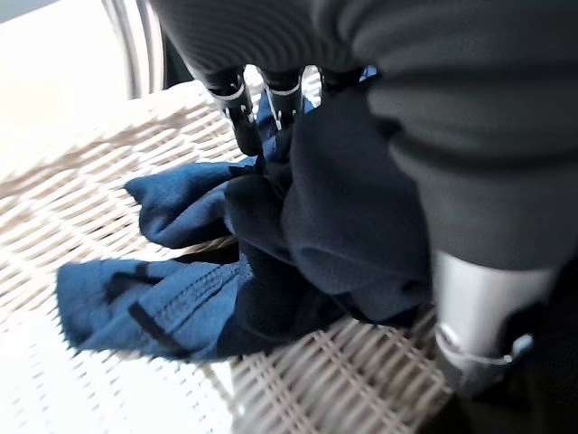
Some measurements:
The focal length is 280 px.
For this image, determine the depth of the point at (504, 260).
6.1 cm
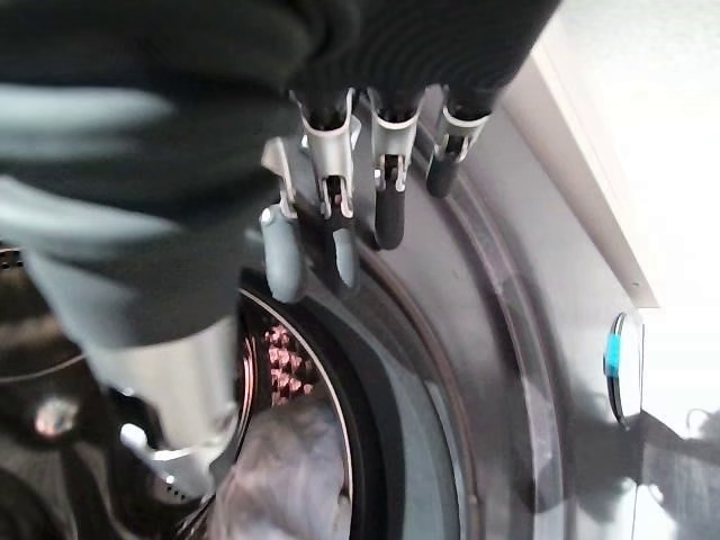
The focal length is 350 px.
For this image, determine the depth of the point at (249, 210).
6.3 cm
